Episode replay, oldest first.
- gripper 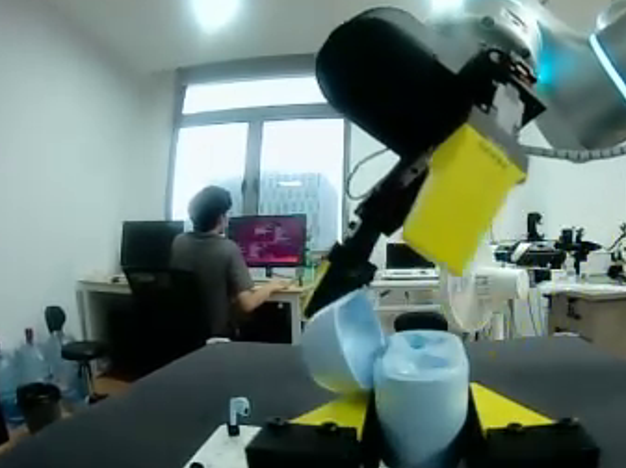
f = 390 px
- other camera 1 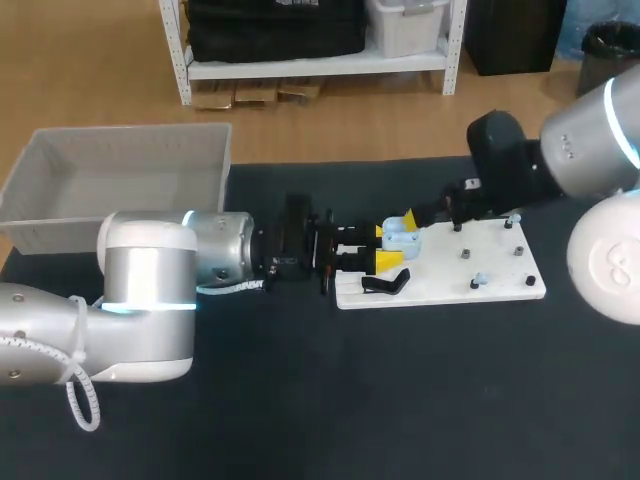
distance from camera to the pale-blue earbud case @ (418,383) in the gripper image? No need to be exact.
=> 4 inches
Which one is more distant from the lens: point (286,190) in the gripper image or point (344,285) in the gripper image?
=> point (286,190) in the gripper image
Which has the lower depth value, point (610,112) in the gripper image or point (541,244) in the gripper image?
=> point (610,112) in the gripper image
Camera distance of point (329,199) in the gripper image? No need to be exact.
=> 116 inches
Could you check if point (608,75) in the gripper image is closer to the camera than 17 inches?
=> yes
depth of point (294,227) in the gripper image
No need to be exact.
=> 98 inches
